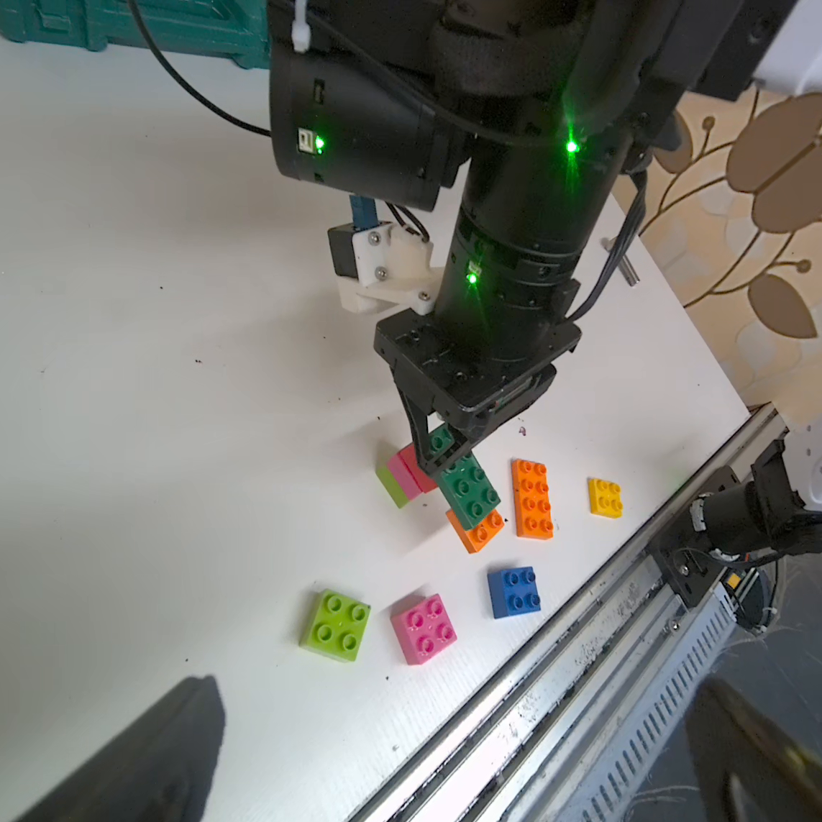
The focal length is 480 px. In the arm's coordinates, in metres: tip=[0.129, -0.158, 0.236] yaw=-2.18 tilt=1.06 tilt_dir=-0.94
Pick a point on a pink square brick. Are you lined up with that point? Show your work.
Pink square brick: at (421, 624)
Going straight down, the gripper lands at: (248, 708)
Error right in the image ≈ 0.095 m
Error up in the image ≈ 0.044 m
Image right, in the arm's axes = (cos(yaw), sin(yaw)) = (cos(-2.18), sin(-2.18)) = (-0.572, -0.820)
Image up, in the arm's axes = (-sin(yaw), cos(yaw)) = (0.820, -0.572)
Move = error right · image right + error up · image up = 0.095 · (-0.572, -0.820) + 0.044 · (0.820, -0.572) = (-0.018, -0.103) m
New position = tip + move = (0.129, -0.158) + (-0.018, -0.103) = (0.111, -0.261) m
Length of the move = √((-0.018)² + (-0.103)²) = 0.105 m
Lined up (within 0.02 m)? 0.105 ≥ 0.02, so no
